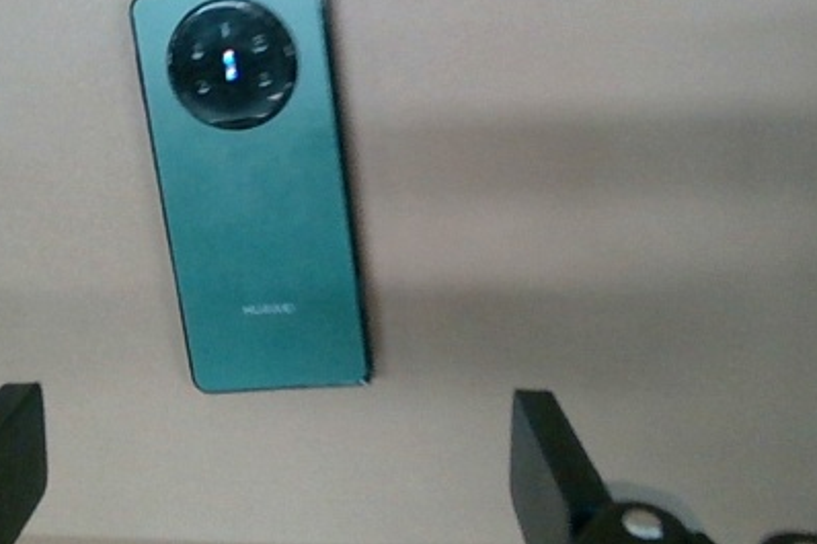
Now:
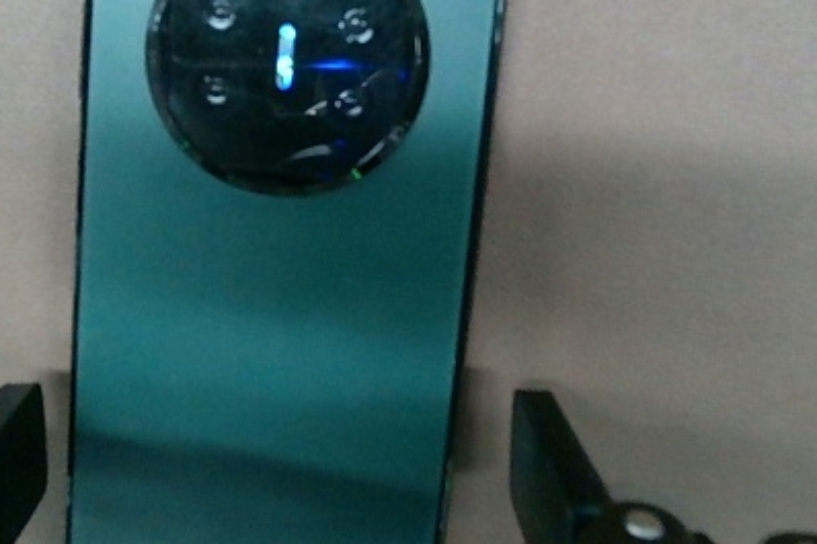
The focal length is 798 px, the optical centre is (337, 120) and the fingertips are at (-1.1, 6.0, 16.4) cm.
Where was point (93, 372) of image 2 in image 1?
[176, 233]
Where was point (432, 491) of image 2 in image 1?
[350, 282]
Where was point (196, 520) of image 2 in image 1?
[238, 295]
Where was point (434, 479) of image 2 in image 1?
[350, 274]
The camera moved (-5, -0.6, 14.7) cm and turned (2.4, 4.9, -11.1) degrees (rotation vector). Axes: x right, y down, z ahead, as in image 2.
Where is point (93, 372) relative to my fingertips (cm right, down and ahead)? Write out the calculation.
Same point in image 1: (176, 233)
Lens distortion: small
With the camera's turn undone = (176, 233) rotated by (-2.4, -4.9, 11.1) degrees = (80, 229)
Parallax in y = 229 - 372 = -143 px
Pixels from centre = 229 - 120 = 109 px
Depth = (focal length × move down - pixels from centre × move ahead) / parallax = (798 × (-0.6) - 109 × 14.7) / (-143) = (-478.8 - 1602.3) / (-143) = -2081.1 / (-143) = 14.6 cm
Right of the camera = (x - centre x) × depth / focal length = (93 - 337) × 14.6 / 798 = -4.5 cm
Down from the camera = (y - centre y) × depth / focal length = (372 - 120) × 14.6 / 798 = 4.6 cm
From the fingertips = (right, down, depth) - fingertips = (-4.5, 4.6, 14.6) - (-1.1, 6.0, 16.4) = (-3.4, -1.4, -1.8) cm
Would closing now pinch that exact spot? maybe
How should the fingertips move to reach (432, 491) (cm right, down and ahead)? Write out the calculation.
Same point in image 1: (350, 282)
Lens distortion: small
With the camera's turn undone = (350, 282) rotated by (-2.4, -4.9, 11.1) degrees = (247, 310)
Parallax in x = 247 - 432 = -185 px
Pixels from centre = 247 - 337 = -90 px
Depth = (focal length × move right - pixels from centre × move ahead) / parallax = (798 × (-5) - (-90) × 14.7) / (-185) = (-3990 - (-1323)) / (-185) = -2667 / (-185) = 14.4 cm
Right of the camera = (x - centre x) × depth / focal length = (432 - 337) × 14.4 / 798 = 1.7 cm
Down from the camera = (y - centre y) × depth / focal length = (491 - 120) × 14.4 / 798 = 6.7 cm
From the fingertips = (right, down, depth) - fingertips = (1.7, 6.7, 14.4) - (-1.1, 6.0, 16.4) = (2.8, 0.7, -2.0) cm
Would closing now pinch that exact spot? maybe
